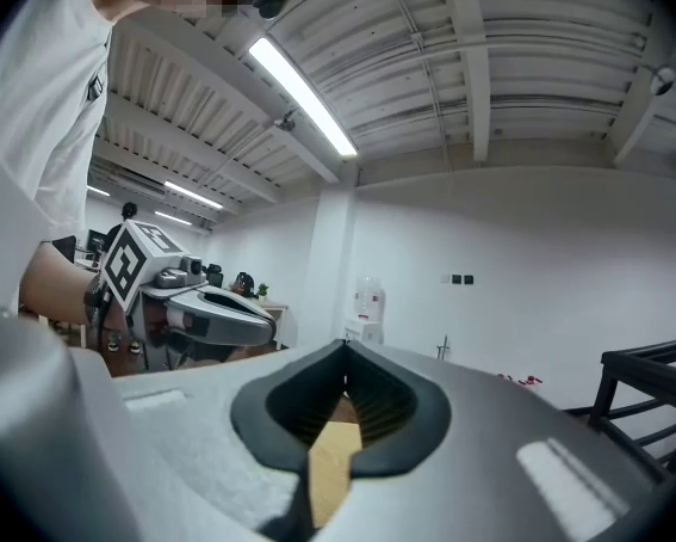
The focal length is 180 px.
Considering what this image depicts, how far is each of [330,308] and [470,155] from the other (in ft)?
7.884

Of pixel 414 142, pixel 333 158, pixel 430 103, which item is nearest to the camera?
pixel 430 103

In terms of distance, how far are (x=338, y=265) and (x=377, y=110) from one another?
5.838 ft

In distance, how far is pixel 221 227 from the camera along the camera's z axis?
4820mm

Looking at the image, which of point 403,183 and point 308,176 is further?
point 308,176

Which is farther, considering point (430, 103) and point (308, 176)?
point (308, 176)

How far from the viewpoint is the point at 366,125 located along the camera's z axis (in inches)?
65.04

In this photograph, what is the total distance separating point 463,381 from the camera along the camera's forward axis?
6.9 cm

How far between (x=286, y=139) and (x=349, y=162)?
1008 mm

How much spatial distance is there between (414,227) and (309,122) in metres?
1.745

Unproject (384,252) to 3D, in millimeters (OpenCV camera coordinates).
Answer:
(542, -212, 2045)

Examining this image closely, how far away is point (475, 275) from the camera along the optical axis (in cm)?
148.7

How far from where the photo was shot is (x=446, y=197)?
1704 millimetres

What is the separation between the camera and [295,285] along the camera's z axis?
9.102ft

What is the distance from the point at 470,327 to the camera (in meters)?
1.449

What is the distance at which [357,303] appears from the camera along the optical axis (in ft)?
6.188

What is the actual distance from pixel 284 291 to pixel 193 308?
2889 mm

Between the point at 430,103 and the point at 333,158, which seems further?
the point at 333,158

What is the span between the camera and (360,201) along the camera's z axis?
2307 millimetres

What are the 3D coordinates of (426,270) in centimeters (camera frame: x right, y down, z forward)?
(91.9, 0.3, 176.2)

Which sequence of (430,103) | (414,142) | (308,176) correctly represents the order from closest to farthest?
(430,103) < (414,142) < (308,176)

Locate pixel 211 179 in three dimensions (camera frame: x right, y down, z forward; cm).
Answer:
(-272.7, -189.6, 312.2)

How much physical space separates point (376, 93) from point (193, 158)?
268.4cm
